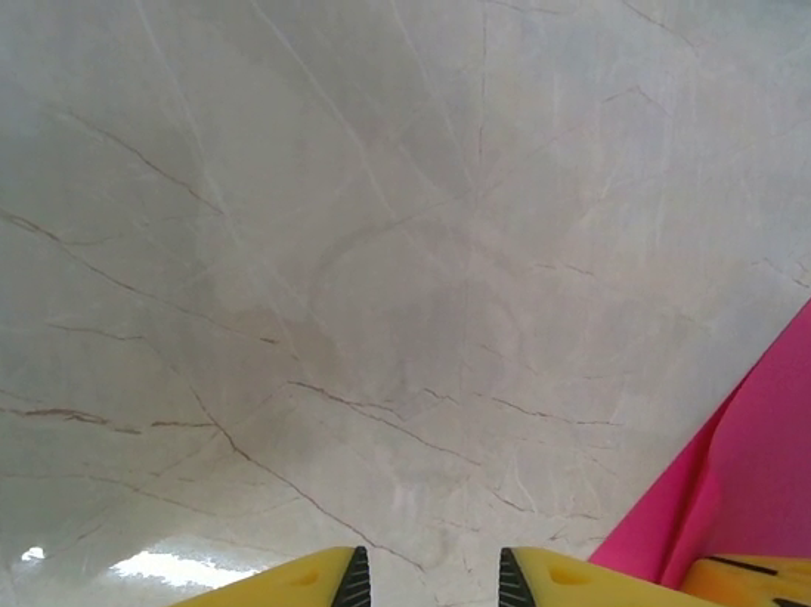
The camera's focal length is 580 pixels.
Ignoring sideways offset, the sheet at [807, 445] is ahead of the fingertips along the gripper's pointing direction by 9.9 cm.
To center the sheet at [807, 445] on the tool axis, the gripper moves 13.2 cm right and 4.4 cm down.
